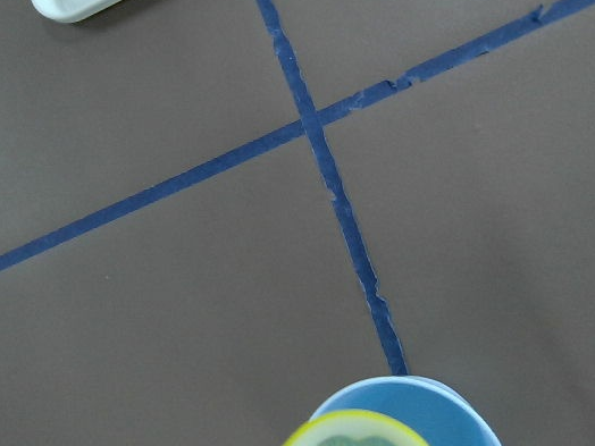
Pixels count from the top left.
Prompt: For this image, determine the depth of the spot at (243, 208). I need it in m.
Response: 0.305 m

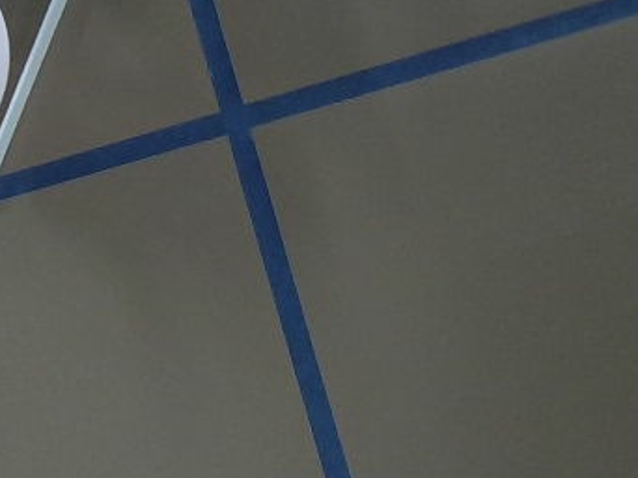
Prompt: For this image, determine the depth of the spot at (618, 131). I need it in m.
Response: 0.367 m

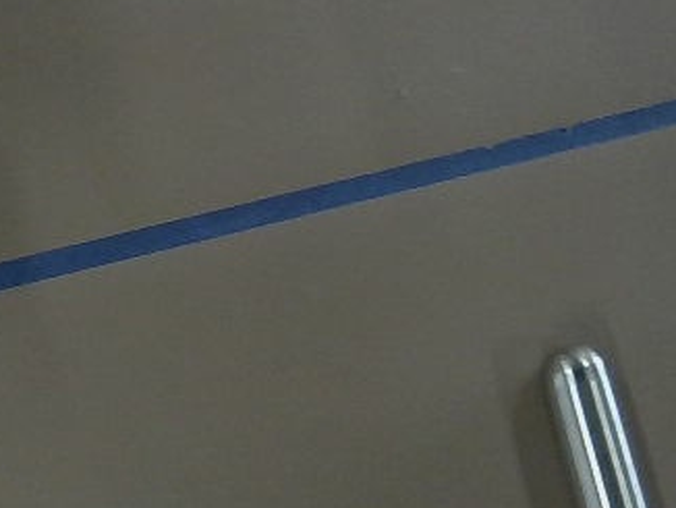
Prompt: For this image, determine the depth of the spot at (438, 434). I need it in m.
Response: 0.358 m

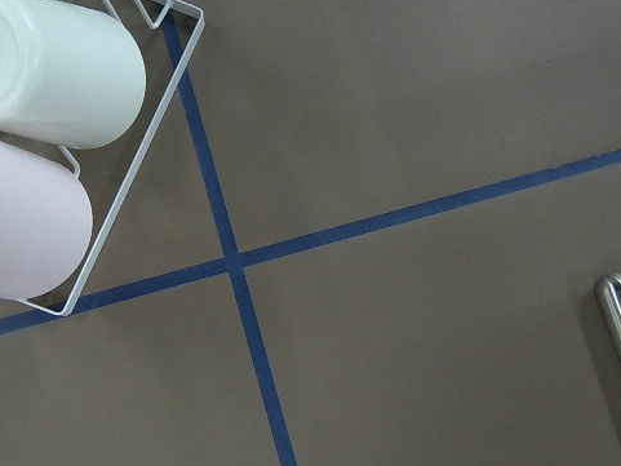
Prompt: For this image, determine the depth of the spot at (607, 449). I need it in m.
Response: 0.397 m

